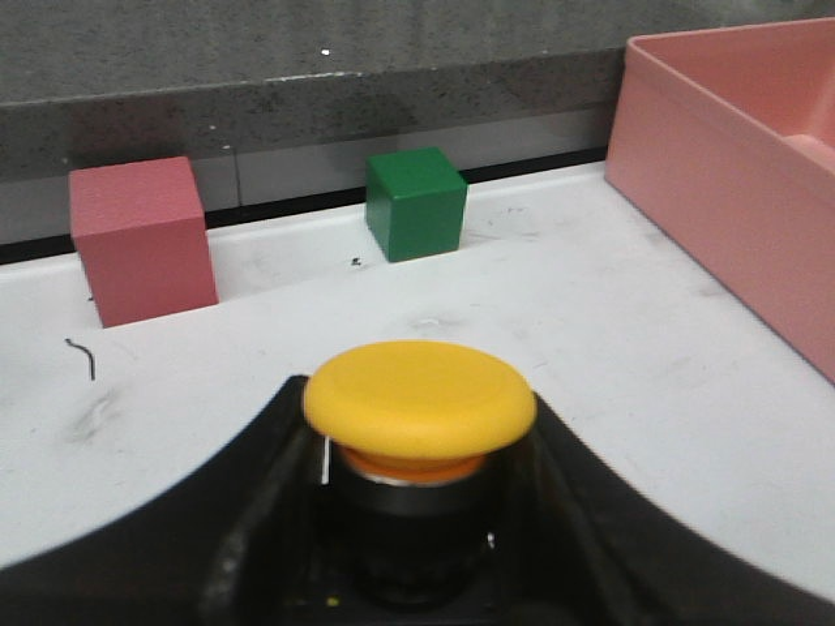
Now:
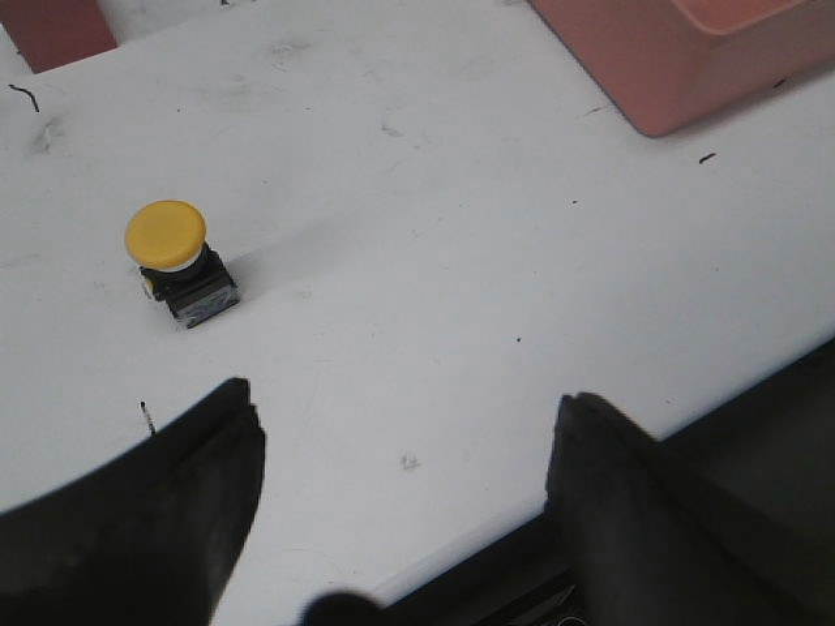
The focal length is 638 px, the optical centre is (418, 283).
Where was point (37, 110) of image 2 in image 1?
[92, 377]
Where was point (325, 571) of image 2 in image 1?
out of view
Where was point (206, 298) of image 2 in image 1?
out of view
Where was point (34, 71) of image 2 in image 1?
[104, 324]
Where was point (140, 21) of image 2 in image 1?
[251, 275]
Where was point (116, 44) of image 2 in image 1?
[217, 300]
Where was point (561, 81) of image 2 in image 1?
[813, 402]
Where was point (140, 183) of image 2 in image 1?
hidden
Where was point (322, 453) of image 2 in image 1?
out of view
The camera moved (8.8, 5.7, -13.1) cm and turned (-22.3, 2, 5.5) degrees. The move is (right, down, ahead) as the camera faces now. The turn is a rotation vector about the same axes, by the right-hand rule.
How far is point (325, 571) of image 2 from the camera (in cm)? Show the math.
Match in image 1: out of view, so can't triangulate
Depth by eye ≈ 31.4 cm
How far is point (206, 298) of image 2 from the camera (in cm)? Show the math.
Match in image 1: out of view, so can't triangulate
Depth by eye ≈ 35.5 cm
